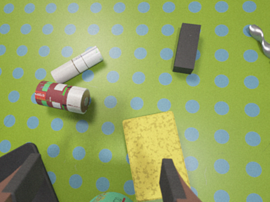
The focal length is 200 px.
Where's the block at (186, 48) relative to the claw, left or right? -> right
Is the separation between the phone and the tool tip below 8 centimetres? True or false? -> false
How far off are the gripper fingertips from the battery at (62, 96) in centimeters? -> 15 centimetres
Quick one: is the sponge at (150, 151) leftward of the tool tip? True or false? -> false
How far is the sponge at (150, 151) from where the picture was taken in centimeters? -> 21 centimetres
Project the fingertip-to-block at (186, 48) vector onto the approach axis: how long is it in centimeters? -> 17 centimetres
